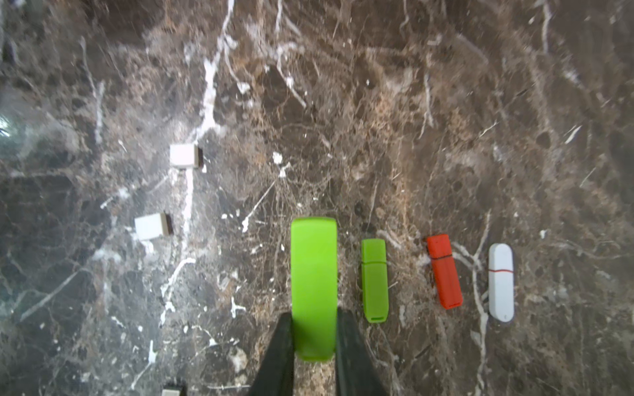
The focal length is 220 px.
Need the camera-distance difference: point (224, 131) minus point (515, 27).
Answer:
-4.8 centimeters, approximately.
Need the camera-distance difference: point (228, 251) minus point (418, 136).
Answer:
-3.1 centimeters, approximately.
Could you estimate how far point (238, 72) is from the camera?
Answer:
It's about 18.8 centimeters away.
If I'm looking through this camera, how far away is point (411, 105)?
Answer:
20.5 centimeters or so.
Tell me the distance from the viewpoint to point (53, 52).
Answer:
Maybe 17.3 centimeters.
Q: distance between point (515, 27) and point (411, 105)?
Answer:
About 14.8 centimeters, straight-line.
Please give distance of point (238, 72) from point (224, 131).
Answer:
Best guess: 5.0 centimeters.
